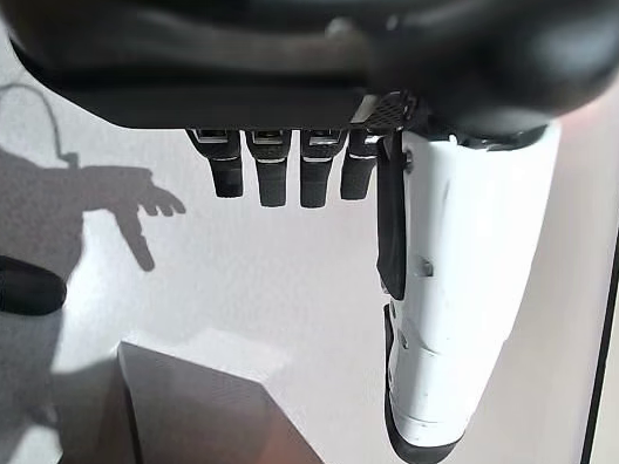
<question>Of the surface at <334, 248> and the surface at <39, 179>, which sits deeper in the scene?</question>
<answer>surface at <334, 248></answer>
<question>Tell me how far into the scene the surface at <617, 413> sits, measured from the camera. Give it in cm.</question>
<answer>156.8</answer>
<question>what is distance of the surface at <128, 216> to the camera
Give it in cm.</question>
<answer>60.3</answer>
<question>How far is the surface at <39, 179> from the surface at <383, 444>? Give it in cm.</question>
<answer>90.3</answer>
<question>Of the surface at <383, 444> and the surface at <606, 117>, which one is farther from the camera?</question>
<answer>surface at <606, 117></answer>
